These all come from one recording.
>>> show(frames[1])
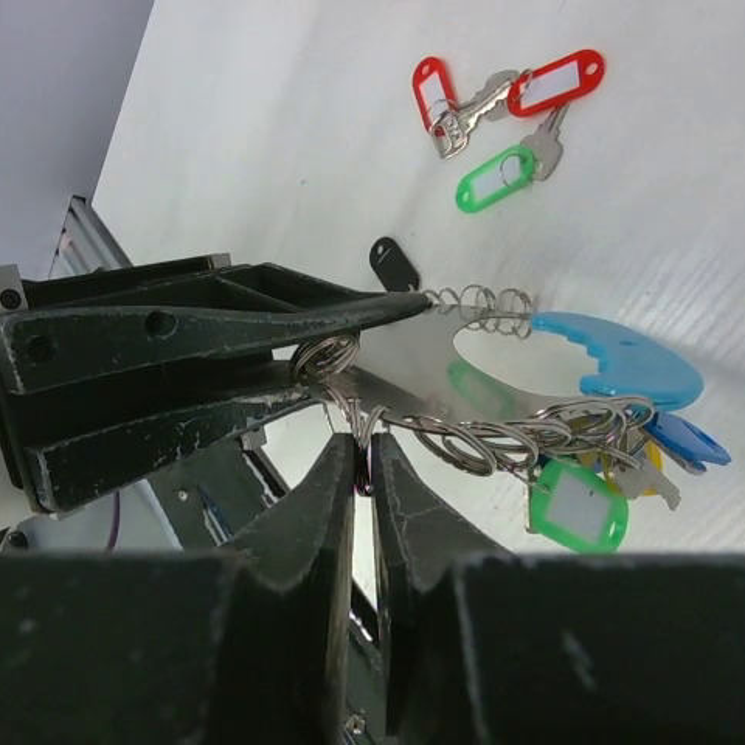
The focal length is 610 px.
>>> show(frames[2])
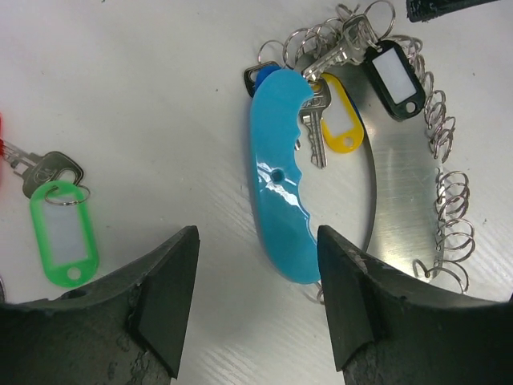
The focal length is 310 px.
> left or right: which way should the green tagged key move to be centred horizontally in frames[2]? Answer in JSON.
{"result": "right"}
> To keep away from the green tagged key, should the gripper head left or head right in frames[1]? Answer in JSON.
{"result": "left"}
